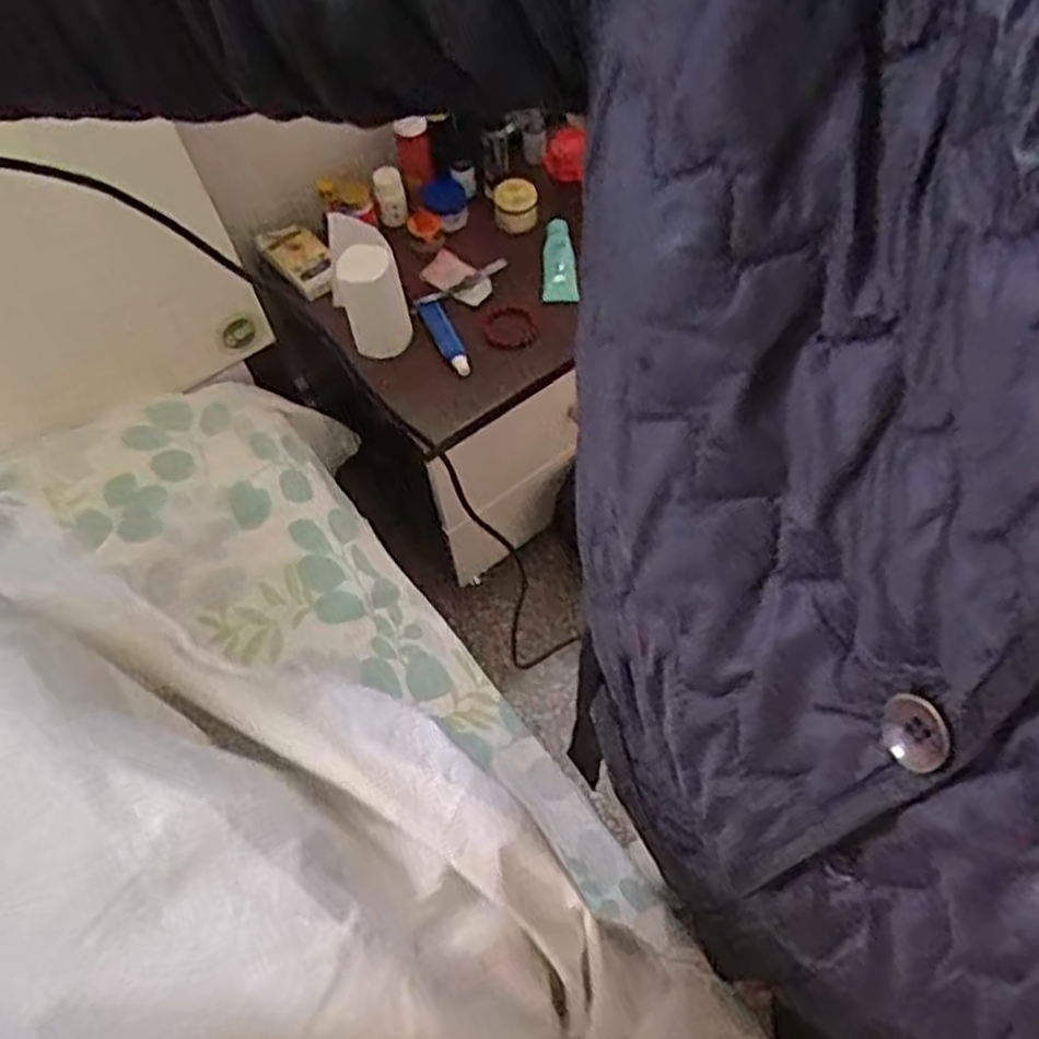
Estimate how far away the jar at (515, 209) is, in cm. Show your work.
Edge pixels: (515, 177), (515, 235)
Actual size ≈ 7.6 cm
Size in pixels = 235 − 177 = 58 px
Focal length ≈ 870 px
Distance = focal length × actual size / size in pixels = 870 × 7.6 / 58 = 114.0 cm
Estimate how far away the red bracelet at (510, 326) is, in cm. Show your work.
Edge pixels: (482, 329), (537, 329)
Actual size ≈ 6.9 cm
Size in pixels = 537 − 482 = 55 px
Distance = focal length × actual size / size in pixels = 870 × 6.9 / 55 = 109.1 cm
